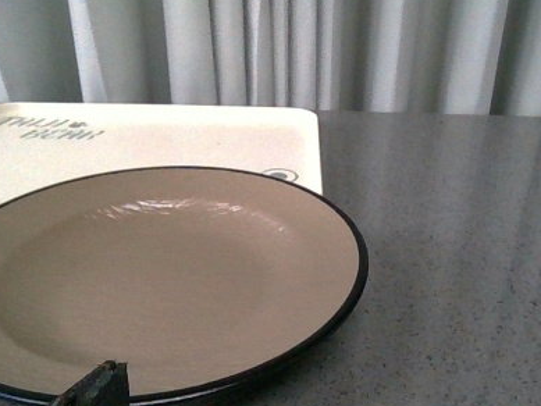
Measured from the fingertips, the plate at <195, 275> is 244 millimeters away.
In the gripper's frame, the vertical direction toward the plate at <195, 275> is down.
